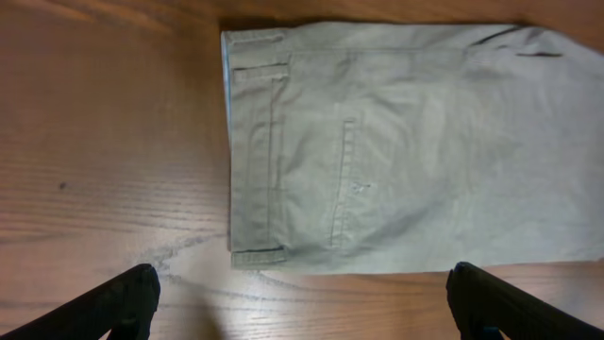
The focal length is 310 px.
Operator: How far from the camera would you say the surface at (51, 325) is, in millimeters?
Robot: 58 millimeters
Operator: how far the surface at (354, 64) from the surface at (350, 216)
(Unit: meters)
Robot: 0.156 meters
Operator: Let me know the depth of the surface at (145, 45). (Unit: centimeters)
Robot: 26.0 centimeters
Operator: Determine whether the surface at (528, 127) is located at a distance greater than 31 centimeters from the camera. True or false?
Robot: True
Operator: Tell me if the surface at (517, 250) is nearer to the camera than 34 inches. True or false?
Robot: True
